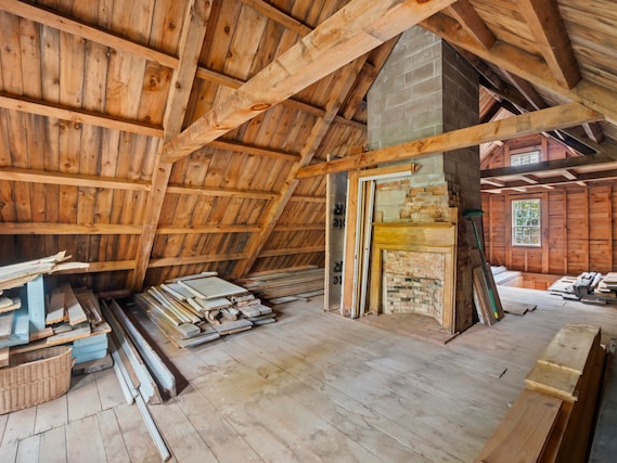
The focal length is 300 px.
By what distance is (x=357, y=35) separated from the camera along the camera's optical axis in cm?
128

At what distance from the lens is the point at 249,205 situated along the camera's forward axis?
5.10 metres

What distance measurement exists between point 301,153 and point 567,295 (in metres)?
5.46

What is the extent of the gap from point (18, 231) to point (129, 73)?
233 cm

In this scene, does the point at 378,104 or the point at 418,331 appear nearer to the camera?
the point at 418,331

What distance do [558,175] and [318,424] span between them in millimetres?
7842

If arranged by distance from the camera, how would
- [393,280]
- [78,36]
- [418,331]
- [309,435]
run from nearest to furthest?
[309,435], [78,36], [418,331], [393,280]

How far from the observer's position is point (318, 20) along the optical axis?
350cm

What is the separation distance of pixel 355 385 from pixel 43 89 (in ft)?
12.9

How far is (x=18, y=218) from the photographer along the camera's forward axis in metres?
3.51

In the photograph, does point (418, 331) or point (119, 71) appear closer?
point (119, 71)

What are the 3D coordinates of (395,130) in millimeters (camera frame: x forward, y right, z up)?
(4317, 1270, 1476)

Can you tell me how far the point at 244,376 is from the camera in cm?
283

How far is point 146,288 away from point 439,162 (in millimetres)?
5127

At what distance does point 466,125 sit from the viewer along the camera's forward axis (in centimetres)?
435

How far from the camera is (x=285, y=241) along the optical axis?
6.33 metres

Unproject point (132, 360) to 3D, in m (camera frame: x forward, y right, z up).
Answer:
(2.95, -1.75, -1.28)

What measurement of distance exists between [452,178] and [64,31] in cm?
440

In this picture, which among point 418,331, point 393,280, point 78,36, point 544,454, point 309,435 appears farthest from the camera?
point 393,280

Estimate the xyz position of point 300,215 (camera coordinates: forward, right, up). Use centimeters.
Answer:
(598, -15, 33)

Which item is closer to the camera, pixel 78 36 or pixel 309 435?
pixel 309 435

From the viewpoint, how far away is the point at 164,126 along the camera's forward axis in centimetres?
331

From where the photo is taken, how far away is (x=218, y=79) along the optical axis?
3283 millimetres
